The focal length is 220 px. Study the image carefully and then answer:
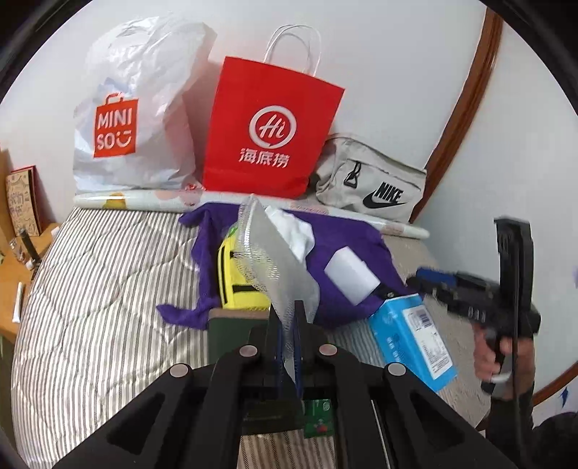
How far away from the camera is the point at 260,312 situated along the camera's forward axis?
212 mm

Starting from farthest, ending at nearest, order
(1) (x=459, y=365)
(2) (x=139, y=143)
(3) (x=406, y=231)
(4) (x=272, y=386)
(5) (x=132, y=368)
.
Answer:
(3) (x=406, y=231), (1) (x=459, y=365), (2) (x=139, y=143), (5) (x=132, y=368), (4) (x=272, y=386)

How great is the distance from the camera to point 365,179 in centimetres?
46.6

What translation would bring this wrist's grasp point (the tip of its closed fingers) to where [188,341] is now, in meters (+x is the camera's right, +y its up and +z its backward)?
(-0.111, -0.070, -0.091)

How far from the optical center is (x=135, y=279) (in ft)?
0.81

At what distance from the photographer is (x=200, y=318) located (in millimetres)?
210

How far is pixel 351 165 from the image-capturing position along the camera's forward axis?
46.2 centimetres

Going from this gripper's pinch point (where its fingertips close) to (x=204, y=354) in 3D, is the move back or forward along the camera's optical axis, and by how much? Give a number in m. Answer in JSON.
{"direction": "forward", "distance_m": 0.087}

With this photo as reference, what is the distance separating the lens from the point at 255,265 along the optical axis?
0.348 ft

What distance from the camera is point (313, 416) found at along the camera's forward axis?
0.20 metres

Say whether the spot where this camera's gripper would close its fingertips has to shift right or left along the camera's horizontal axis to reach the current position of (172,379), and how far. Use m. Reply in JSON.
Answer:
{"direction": "left", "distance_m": 0.037}

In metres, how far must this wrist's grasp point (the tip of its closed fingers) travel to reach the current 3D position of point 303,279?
0.02

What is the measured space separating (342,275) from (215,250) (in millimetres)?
191

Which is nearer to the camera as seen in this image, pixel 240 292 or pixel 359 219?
pixel 240 292

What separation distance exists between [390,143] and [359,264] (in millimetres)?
472

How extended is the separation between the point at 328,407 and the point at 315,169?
0.46 m

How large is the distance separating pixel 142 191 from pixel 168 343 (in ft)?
0.84

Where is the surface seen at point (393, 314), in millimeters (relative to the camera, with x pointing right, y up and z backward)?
(148, -88, -270)

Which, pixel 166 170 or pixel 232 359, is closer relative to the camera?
pixel 232 359

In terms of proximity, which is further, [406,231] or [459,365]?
[406,231]

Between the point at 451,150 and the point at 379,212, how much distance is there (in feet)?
1.42

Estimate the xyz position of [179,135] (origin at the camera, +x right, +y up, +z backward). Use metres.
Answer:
(-0.179, 0.195, -0.307)

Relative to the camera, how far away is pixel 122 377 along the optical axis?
0.16 meters

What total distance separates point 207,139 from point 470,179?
77.8 cm

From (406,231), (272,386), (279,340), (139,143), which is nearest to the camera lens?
(272,386)

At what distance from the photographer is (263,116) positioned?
0.34m

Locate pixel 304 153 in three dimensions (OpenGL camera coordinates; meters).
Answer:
(0.038, 0.195, -0.413)
